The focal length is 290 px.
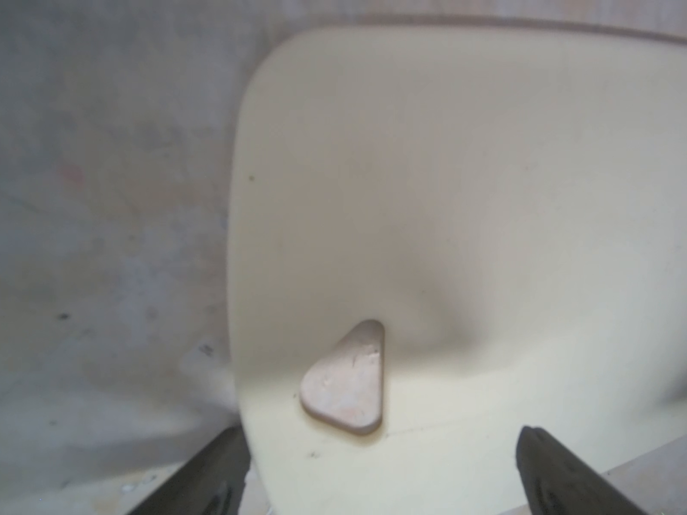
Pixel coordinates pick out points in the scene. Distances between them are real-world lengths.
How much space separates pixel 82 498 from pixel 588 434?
19.9 centimetres

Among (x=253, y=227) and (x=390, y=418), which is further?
(x=390, y=418)

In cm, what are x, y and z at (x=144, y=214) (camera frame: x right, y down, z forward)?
(-4.1, -0.8, 6.6)

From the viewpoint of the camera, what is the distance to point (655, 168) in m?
0.084

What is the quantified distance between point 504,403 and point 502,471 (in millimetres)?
45

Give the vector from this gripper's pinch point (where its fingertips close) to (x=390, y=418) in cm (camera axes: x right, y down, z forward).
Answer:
(0.6, -0.2, 0.5)

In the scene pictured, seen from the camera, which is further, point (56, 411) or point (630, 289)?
point (630, 289)

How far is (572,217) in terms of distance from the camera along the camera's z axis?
0.277ft

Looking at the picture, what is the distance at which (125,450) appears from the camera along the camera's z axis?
0.084 metres

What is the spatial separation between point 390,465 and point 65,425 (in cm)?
9.8

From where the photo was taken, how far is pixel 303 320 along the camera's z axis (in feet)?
0.262

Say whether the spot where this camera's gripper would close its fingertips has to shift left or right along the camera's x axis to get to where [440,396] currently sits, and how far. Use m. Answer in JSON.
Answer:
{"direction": "right", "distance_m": 0.024}

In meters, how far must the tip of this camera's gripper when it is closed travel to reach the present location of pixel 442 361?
0.032

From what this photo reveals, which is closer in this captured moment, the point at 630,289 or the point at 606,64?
the point at 606,64

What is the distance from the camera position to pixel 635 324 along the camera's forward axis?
0.349 feet

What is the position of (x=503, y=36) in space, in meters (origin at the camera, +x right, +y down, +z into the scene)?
(0.038, -0.049, 0.067)

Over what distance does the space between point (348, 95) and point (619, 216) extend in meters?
0.096

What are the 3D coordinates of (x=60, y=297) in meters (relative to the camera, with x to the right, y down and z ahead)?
(-0.060, 0.008, 0.069)

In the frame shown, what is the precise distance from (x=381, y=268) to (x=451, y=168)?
0.031 m

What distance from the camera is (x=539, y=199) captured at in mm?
81

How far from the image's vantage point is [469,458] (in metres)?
0.116

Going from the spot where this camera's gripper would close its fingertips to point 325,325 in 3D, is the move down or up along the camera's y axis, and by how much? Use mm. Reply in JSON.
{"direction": "up", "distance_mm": 36}

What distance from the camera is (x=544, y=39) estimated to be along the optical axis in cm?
6.9

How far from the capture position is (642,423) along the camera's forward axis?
14.0cm

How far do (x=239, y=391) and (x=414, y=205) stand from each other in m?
0.069
